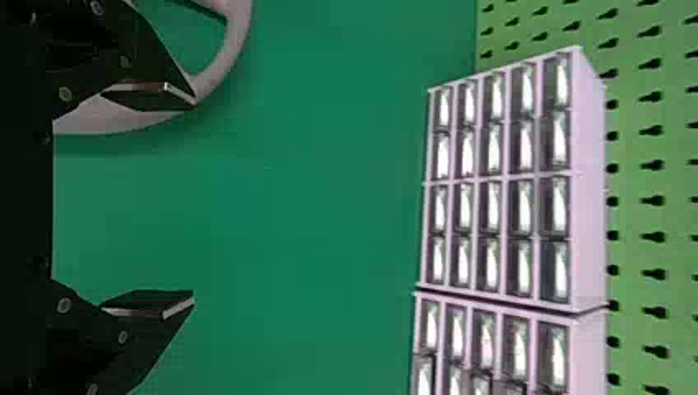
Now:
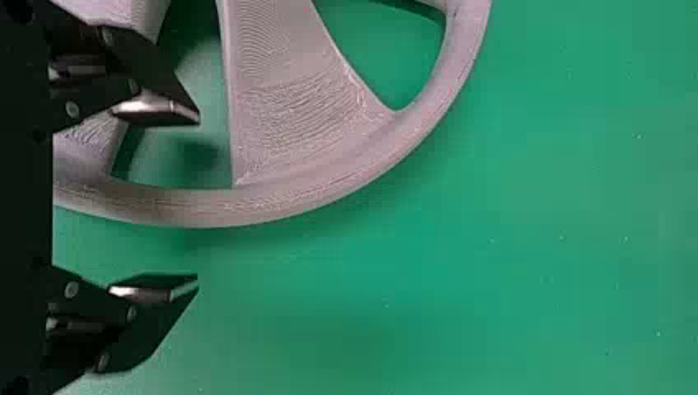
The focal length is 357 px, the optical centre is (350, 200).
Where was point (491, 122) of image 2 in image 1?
[264, 93]
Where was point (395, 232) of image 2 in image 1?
[198, 157]
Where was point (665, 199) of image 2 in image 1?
[378, 151]
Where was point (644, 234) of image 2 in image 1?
[365, 171]
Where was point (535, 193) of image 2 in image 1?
[294, 140]
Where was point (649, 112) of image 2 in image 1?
[367, 98]
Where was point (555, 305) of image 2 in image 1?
[309, 209]
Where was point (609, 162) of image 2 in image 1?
[343, 125]
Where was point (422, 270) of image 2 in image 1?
[217, 182]
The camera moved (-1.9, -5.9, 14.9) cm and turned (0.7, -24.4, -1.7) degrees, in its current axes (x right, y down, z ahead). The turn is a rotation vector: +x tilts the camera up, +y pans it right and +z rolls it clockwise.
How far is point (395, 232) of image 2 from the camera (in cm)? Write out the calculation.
In image 1: (198, 157)
Lens distortion: small
Without the rotation = (198, 157) rotated by (-0.7, 24.4, 1.7) degrees = (360, 163)
Disparity in y = 163 − 232 = -69 px
Pixels from centre = 163 − 200 = -37 px
Depth = (focal length × move down − pixels from centre × move ahead) / disparity = (357 × (-5.9) − (-37) × 14.9) / (-69) = (-2106.3 − (-551.3)) / (-69) = -1555 / (-69) = 22.5 cm
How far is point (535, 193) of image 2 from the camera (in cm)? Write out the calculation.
In image 1: (294, 140)
Lens distortion: small
Without the rotation = (294, 140) rotated by (-0.7, 24.4, 1.7) degrees = (451, 144)
Disparity in x = 451 − 535 = -84 px
Pixels from centre = 451 − 350 = 101 px
Depth = (focal length × move right − pixels from centre × move ahead) / disparity = (357 × (-1.9) − 101 × 14.9) / (-84) = (-678.3 − 1504.9) / (-84) = -2183.2 / (-84) = 26.0 cm
